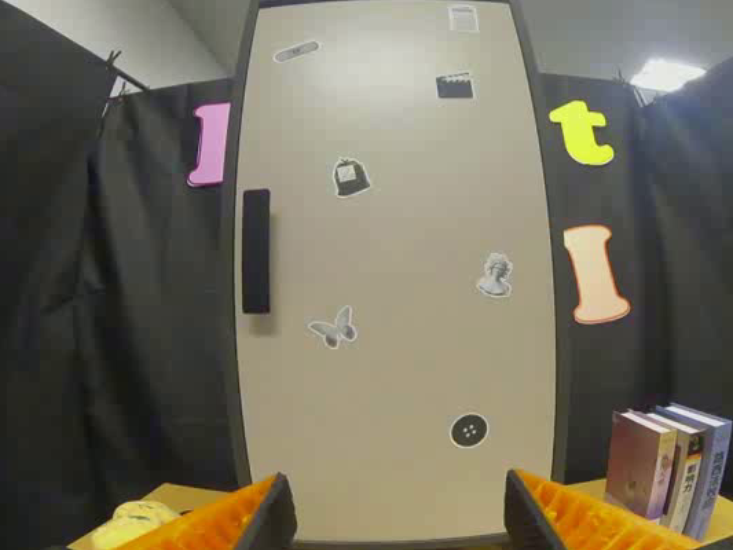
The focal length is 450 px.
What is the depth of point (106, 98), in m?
1.257
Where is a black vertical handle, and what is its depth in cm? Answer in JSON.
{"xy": [256, 250], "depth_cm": 44.7}
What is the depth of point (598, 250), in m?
1.289
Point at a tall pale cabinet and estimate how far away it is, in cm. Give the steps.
Position in the image: (399, 272)
Endpoints: (232, 277), (552, 265)
Size in pixels = √((552 - 232)² + (277 - 265)²) = 320 px
True size ≈ 33.8 cm
Depth = focal length · true size / size in pixels = 450 · 33.8 / 320 = 47.5 cm
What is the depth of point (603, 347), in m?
1.224
